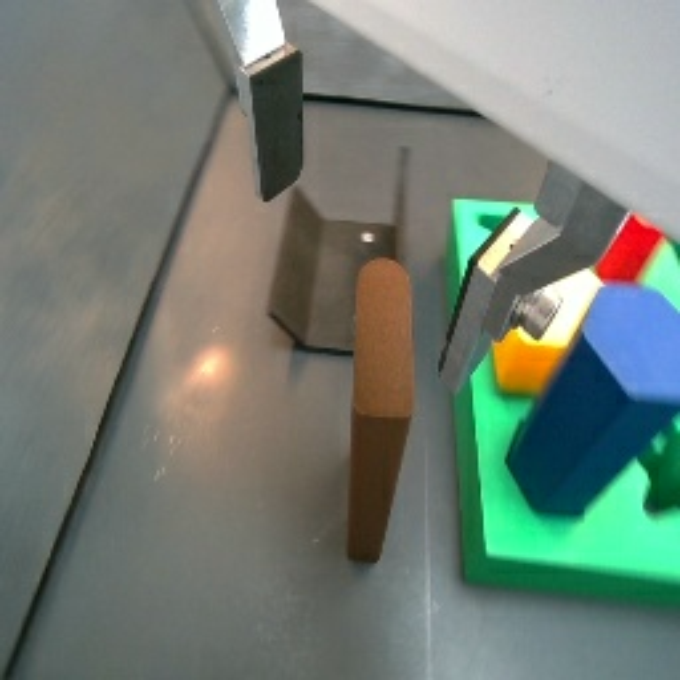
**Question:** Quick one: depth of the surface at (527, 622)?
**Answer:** 26.1 centimeters

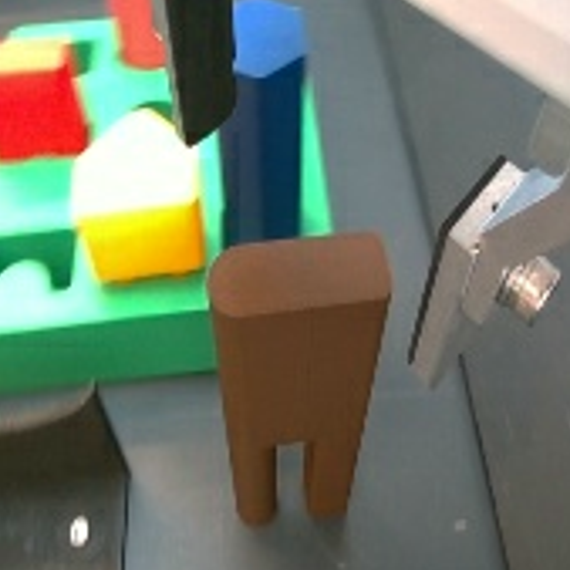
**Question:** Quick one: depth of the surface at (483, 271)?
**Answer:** 10.9 centimeters

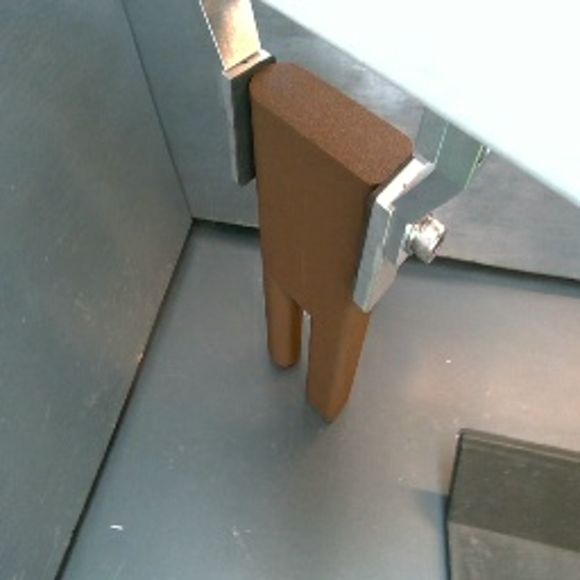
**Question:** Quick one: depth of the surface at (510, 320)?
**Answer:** 26.5 centimeters

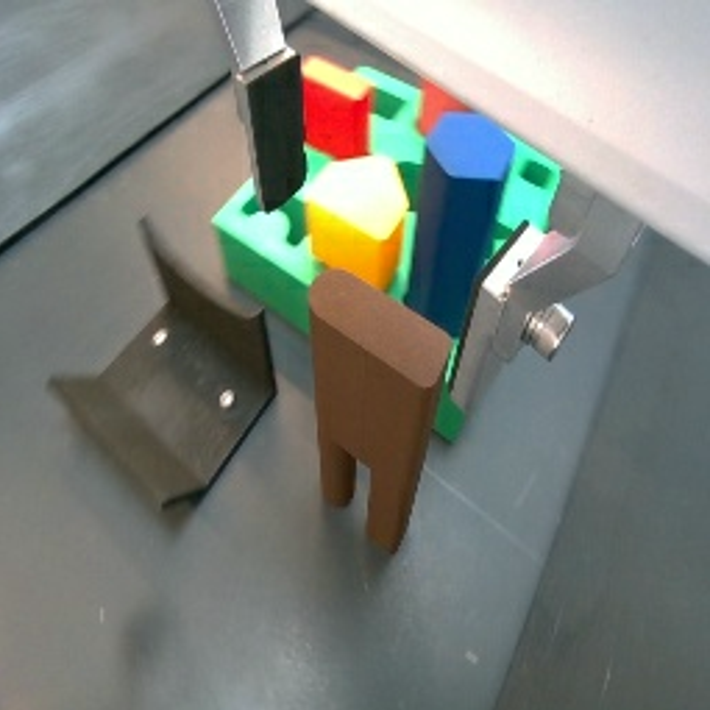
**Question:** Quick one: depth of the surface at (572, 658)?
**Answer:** 23.2 centimeters

